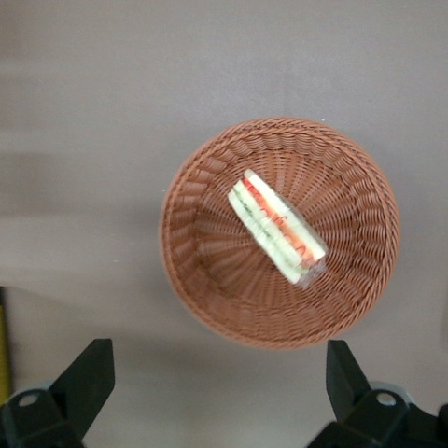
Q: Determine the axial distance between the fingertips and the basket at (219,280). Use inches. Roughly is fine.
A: 13
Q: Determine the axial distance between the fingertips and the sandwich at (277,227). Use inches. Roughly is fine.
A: 10
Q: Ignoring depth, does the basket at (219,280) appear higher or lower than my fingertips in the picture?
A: higher
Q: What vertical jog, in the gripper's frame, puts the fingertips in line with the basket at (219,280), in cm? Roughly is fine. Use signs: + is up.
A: -8
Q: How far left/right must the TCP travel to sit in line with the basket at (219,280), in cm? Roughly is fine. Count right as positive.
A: -3
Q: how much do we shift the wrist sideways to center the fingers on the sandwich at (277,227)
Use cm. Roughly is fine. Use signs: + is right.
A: 4
